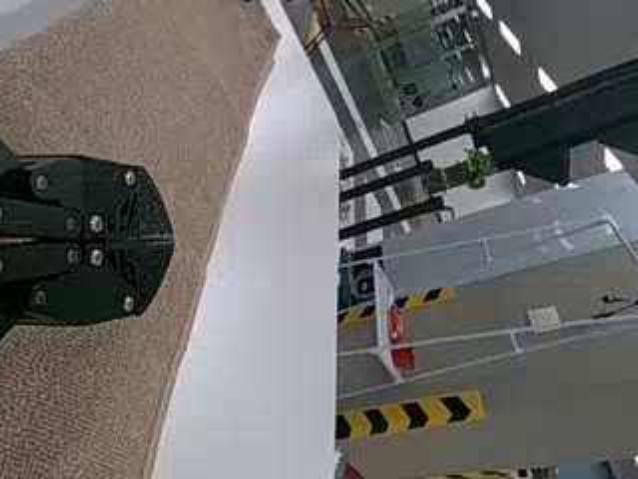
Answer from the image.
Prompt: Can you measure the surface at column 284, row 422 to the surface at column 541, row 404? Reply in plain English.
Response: distance from the surface at column 284, row 422 to the surface at column 541, row 404 is roughly 1.86 metres

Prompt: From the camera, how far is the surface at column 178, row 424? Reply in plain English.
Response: In this image, the depth of the surface at column 178, row 424 is roughly 0.25 metres.

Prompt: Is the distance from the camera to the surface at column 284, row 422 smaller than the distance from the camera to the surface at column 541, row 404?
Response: Yep.

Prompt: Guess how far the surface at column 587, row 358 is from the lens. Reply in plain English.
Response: The estimated depth of the surface at column 587, row 358 from the camera is 1.80 metres.

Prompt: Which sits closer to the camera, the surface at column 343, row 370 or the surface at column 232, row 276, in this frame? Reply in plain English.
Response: Of the surface at column 343, row 370 and the surface at column 232, row 276, the one in front from the camera's view is the surface at column 232, row 276.

